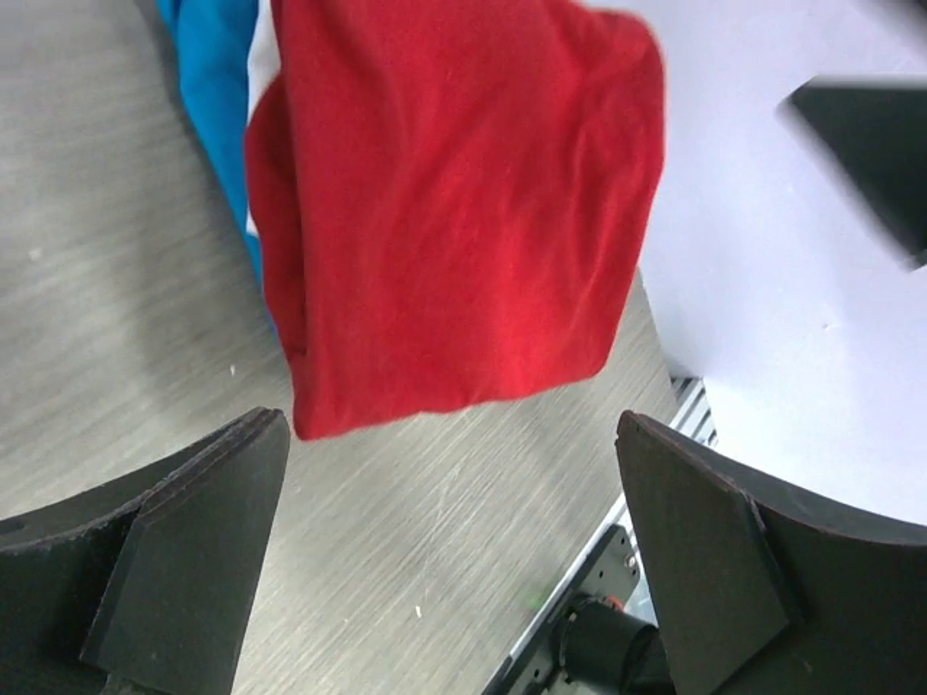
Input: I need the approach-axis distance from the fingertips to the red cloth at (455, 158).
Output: 0.149 metres
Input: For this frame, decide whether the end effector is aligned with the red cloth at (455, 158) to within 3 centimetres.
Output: yes
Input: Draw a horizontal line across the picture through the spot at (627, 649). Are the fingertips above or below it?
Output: above
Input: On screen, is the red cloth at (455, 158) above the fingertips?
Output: yes
